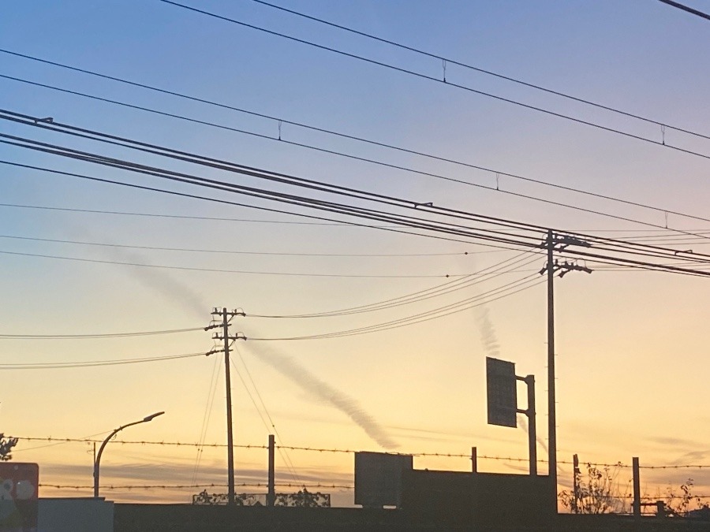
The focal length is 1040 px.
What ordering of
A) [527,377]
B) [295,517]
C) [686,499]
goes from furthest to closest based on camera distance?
1. [686,499]
2. [527,377]
3. [295,517]

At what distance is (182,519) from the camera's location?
1227 inches

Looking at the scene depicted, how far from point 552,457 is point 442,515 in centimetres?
678

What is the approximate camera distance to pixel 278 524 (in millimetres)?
32469

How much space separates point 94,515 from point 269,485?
15.7 m

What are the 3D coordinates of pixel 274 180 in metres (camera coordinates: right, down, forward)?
(-1.69, -1.79, 21.72)

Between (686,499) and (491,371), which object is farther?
(686,499)

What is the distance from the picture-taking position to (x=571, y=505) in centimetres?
7550

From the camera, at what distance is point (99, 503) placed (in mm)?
27891

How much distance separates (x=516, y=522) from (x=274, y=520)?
40.4 ft

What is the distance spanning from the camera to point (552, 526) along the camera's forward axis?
128ft

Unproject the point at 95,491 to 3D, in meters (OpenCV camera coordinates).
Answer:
(-10.44, 9.07, 41.84)

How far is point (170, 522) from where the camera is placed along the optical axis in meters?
30.7

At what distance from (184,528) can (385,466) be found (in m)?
14.0

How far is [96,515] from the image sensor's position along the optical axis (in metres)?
27.8

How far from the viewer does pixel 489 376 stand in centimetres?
4981

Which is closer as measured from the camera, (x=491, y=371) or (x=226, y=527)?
(x=226, y=527)

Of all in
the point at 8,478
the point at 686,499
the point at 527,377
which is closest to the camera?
the point at 8,478

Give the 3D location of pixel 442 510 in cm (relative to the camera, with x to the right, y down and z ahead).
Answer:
(326, 907, 3862)

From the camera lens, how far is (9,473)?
1823 cm

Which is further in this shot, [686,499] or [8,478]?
[686,499]

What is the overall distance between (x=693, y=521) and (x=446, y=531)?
1304 cm

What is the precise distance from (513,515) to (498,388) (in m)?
9.77
